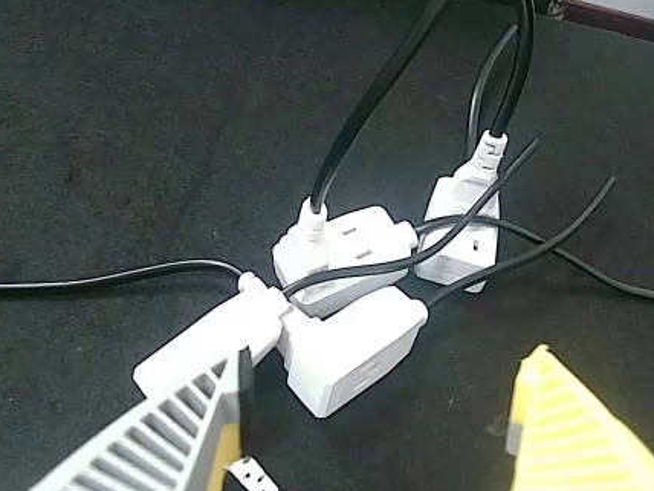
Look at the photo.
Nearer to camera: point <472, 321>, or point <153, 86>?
Point <472, 321>

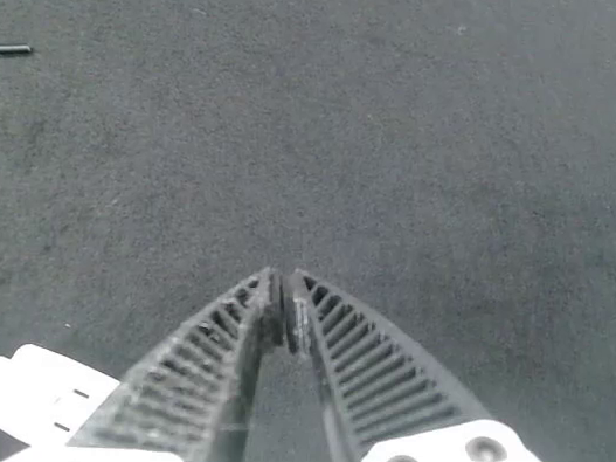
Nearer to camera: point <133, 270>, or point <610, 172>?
Point <133, 270>

